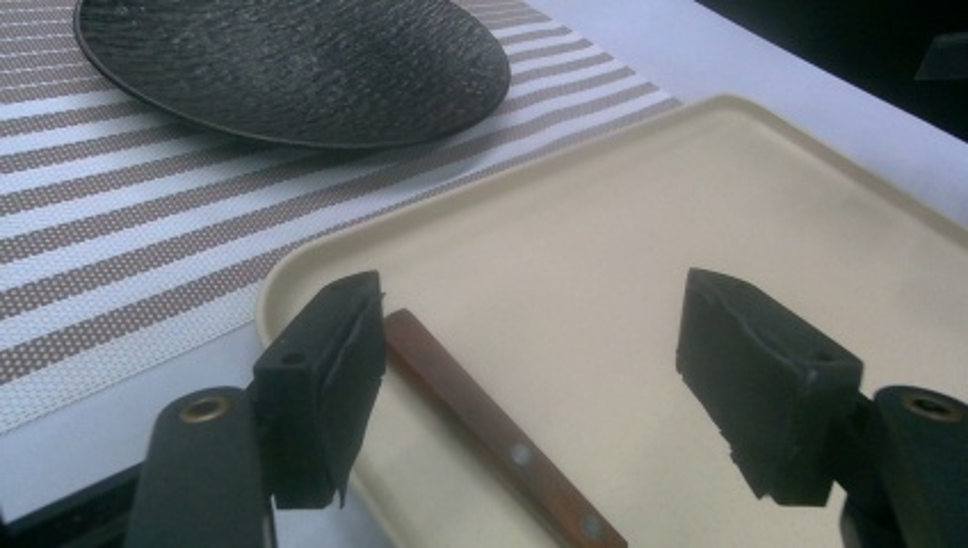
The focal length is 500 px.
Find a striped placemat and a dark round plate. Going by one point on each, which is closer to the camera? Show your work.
Striped placemat: pixel (156, 211), depth ≈ 18.6 cm
Dark round plate: pixel (311, 74), depth ≈ 26.0 cm
Depths: 18.6 < 26.0
Closer: striped placemat
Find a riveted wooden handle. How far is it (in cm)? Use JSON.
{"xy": [421, 359], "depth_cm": 15.7}
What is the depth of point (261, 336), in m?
0.148
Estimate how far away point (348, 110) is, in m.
0.244
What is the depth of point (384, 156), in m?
0.241
